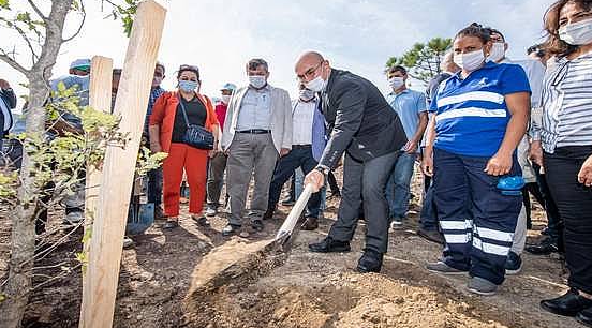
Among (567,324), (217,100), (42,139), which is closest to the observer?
(42,139)

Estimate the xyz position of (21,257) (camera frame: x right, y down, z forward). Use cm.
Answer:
(-128, 44, 159)

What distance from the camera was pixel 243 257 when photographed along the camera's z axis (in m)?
2.80

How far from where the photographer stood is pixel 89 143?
4.68 feet

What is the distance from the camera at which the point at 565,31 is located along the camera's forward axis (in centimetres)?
207

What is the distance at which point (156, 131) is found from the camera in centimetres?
403

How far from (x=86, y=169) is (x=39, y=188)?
0.19m

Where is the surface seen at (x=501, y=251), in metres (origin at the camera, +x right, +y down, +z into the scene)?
(1.47, 0.62, 2.41)

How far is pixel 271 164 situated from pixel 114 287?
2759mm

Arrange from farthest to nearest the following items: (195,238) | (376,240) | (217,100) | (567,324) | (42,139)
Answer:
(217,100) > (195,238) > (376,240) > (567,324) > (42,139)

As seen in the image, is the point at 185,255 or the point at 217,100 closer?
the point at 185,255

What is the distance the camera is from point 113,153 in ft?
4.93

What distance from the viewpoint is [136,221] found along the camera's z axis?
379 centimetres

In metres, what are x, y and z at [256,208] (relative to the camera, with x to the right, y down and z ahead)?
(-0.49, 0.56, 4.25)

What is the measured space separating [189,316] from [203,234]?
1.95 metres

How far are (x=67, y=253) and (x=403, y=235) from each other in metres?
3.62

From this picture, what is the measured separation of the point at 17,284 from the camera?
62.2 inches

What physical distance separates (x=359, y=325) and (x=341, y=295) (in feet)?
1.15

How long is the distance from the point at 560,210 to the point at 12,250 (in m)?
3.11

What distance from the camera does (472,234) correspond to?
2.78m

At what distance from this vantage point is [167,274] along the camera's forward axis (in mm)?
2769

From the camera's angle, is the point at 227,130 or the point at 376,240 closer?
the point at 376,240
